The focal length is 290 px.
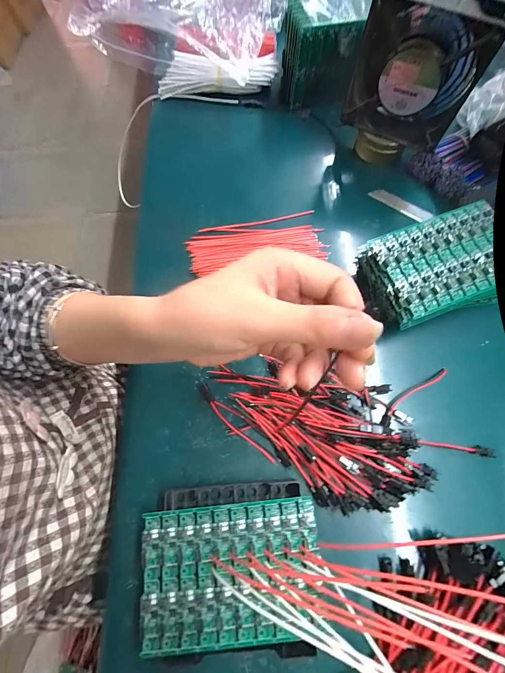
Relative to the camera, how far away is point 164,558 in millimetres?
239

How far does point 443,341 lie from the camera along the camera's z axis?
324 millimetres

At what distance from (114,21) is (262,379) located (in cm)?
50.4

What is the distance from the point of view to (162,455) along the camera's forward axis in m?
0.28

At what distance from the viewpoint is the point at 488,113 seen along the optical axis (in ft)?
1.12

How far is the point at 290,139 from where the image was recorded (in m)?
0.46

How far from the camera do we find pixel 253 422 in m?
0.29

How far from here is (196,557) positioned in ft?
0.78

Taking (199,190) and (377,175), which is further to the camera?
(199,190)

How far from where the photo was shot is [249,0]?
412 millimetres

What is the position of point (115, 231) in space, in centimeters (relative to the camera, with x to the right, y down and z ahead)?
(-56.9, -43.6, 121.7)

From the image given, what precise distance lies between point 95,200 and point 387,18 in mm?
1247

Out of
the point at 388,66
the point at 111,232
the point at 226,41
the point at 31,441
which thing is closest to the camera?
the point at 31,441

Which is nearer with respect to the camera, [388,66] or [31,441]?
[31,441]

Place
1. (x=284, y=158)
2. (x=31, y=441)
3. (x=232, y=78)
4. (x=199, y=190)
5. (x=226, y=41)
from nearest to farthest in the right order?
1. (x=31, y=441)
2. (x=226, y=41)
3. (x=232, y=78)
4. (x=284, y=158)
5. (x=199, y=190)

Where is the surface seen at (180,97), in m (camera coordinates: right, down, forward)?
(-0.103, -0.344, 0.413)

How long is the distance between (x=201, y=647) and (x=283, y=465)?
0.14 m

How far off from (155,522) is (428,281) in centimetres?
32.2

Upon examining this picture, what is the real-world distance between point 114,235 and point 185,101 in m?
0.94

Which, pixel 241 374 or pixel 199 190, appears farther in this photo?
pixel 199 190

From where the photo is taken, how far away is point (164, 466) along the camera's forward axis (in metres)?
0.28

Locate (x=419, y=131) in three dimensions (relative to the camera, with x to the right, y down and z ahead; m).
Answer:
(0.198, -0.242, 0.339)

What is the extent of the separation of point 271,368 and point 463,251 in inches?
8.72
